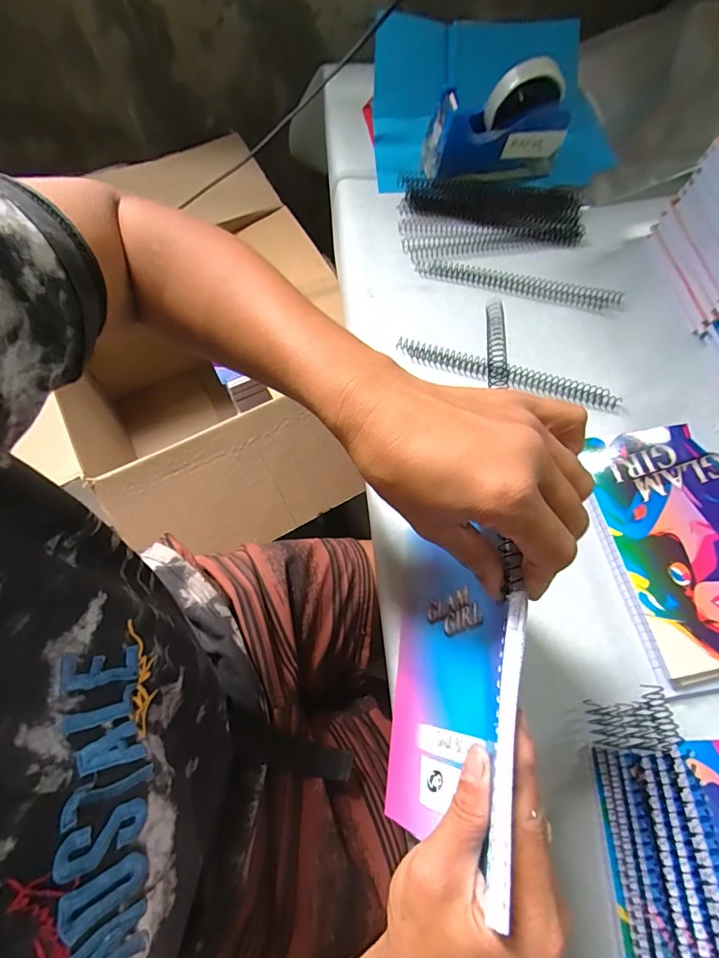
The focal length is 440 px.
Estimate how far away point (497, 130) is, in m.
0.486
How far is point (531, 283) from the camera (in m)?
0.481
